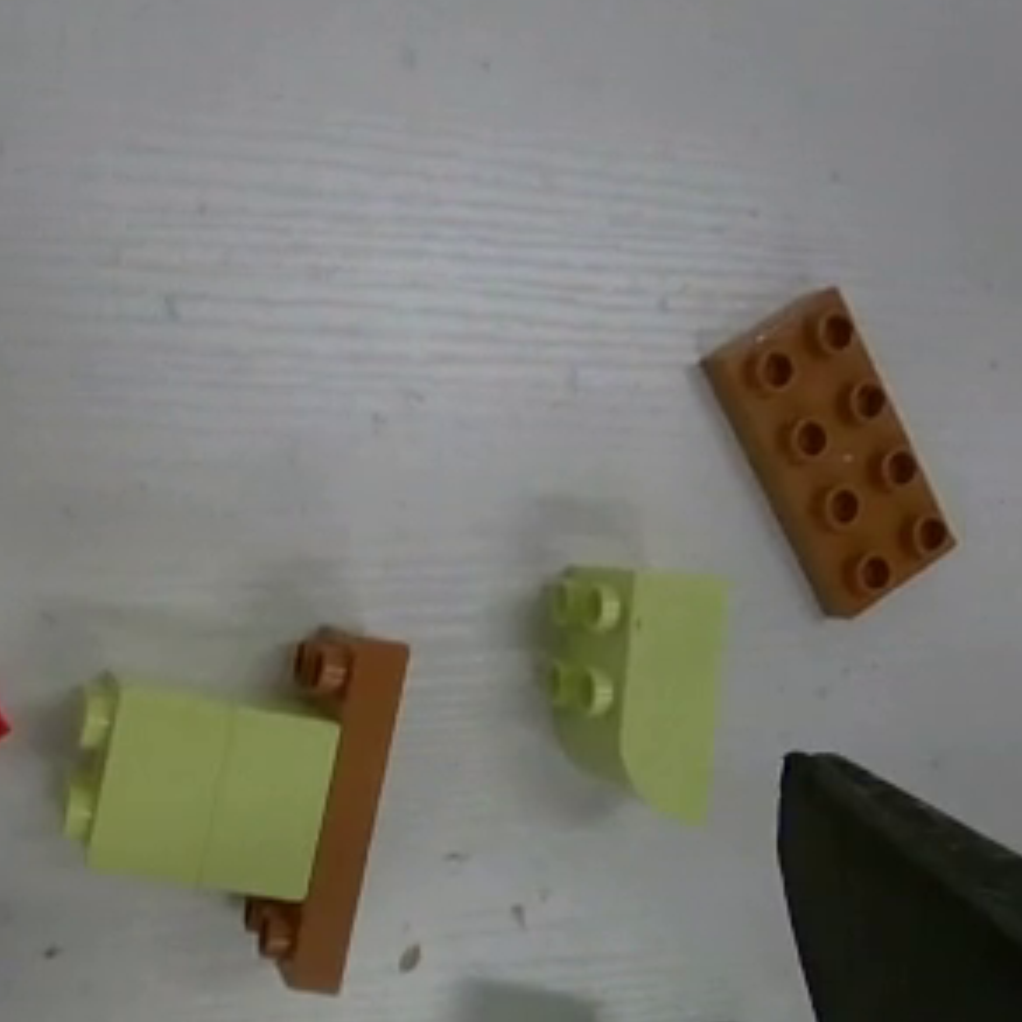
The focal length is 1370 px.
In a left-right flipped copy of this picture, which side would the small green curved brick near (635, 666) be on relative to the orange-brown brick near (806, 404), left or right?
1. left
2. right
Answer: 2
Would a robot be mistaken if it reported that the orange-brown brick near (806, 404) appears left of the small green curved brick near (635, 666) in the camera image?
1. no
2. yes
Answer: 2
